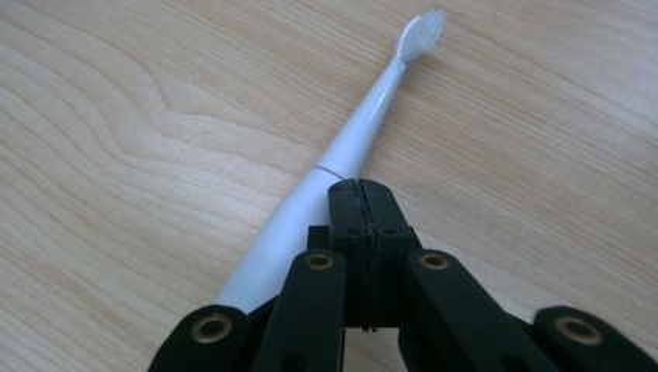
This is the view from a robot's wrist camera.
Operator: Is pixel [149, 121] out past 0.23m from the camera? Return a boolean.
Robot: false
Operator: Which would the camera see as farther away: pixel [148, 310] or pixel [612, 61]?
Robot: pixel [612, 61]
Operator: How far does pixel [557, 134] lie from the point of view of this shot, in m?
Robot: approximately 0.135m
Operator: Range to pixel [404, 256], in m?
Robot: approximately 0.076m
